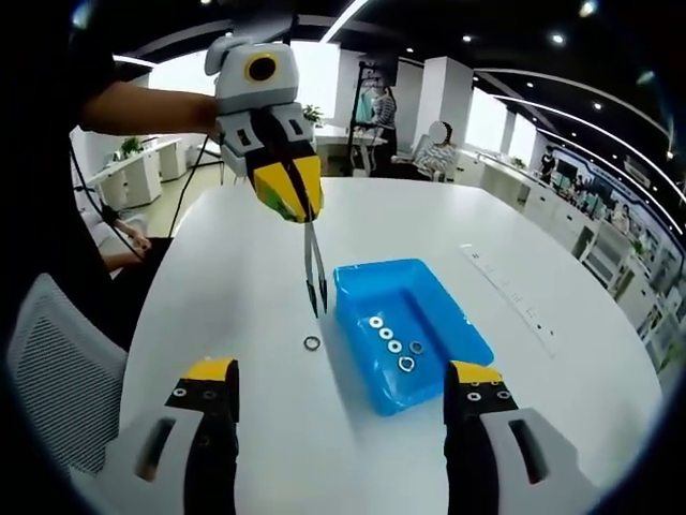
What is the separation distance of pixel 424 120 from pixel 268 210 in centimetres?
425.9

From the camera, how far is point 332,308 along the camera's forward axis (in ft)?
0.920

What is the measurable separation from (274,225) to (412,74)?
4.682 meters

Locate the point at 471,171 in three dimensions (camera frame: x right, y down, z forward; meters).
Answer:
(1.822, -1.305, 2.689)

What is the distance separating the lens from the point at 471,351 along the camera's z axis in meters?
0.199

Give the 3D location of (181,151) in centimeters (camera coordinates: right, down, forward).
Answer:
(-283.5, -193.7, 287.2)

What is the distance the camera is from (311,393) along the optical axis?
190mm

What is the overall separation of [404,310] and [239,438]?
0.795 ft

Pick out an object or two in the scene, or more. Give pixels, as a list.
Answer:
- tweezers [313, 263]

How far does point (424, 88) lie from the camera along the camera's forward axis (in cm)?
317.1

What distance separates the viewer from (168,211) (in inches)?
79.46

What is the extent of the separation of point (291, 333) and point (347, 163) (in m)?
2.147

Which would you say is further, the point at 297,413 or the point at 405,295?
the point at 405,295

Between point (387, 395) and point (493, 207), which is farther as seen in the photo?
point (493, 207)

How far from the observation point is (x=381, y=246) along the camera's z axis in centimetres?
40.6

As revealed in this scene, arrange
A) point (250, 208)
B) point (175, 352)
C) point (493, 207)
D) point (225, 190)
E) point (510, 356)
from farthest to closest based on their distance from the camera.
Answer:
1. point (493, 207)
2. point (225, 190)
3. point (250, 208)
4. point (510, 356)
5. point (175, 352)

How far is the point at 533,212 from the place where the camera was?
69.24 inches

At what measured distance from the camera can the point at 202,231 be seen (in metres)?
0.396
